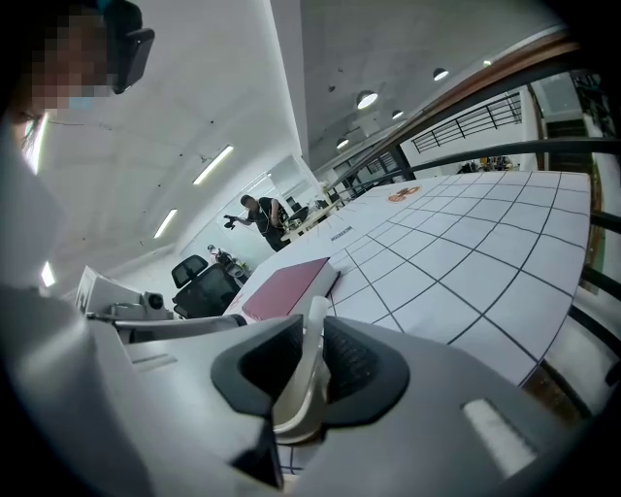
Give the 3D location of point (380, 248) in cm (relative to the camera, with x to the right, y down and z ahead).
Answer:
(13.7, 0.5, 27.9)

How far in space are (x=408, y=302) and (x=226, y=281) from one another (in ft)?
4.64

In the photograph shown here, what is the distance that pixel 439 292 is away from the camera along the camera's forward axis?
0.418ft

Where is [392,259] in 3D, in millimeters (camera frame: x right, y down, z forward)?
(134, 24, 228)

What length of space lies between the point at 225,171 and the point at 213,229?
1.82 meters

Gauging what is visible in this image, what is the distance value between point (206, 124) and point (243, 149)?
4.153 feet

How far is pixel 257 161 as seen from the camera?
11.620ft

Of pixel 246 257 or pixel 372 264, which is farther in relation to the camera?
pixel 246 257

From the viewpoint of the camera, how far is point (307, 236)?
2.775ft

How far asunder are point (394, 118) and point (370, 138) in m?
1.48

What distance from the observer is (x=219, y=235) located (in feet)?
13.65

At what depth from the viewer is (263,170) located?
3639mm

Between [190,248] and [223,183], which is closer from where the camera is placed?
[223,183]

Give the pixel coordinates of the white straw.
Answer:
(313,326)

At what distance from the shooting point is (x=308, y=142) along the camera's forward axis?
2.85 m

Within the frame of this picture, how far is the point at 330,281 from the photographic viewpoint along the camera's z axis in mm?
270

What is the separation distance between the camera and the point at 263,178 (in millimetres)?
3772

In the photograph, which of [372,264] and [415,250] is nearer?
[415,250]
